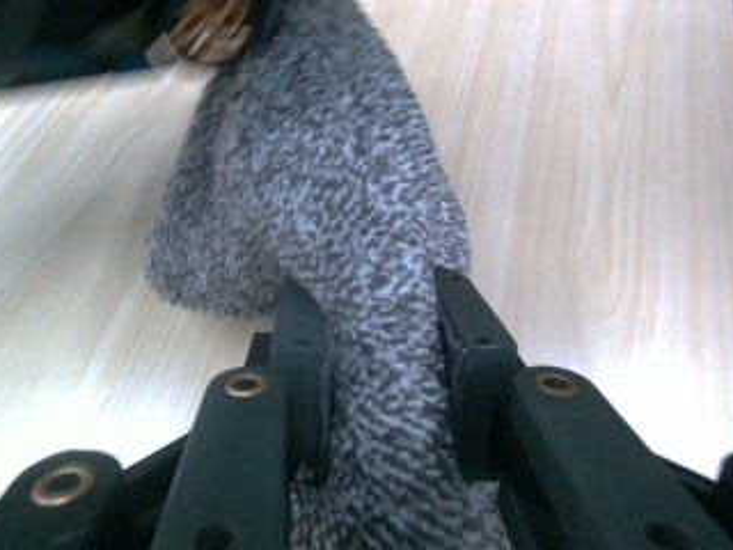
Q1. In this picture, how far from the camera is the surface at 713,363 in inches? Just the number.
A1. 7.3

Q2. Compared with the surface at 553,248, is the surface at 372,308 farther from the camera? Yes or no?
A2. no

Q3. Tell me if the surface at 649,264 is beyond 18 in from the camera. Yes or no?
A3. no

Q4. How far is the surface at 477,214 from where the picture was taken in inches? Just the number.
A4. 7.9

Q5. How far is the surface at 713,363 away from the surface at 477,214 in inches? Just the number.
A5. 3.8

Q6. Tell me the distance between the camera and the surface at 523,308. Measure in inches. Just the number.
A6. 7.2

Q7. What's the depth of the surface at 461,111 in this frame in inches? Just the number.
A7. 8.9

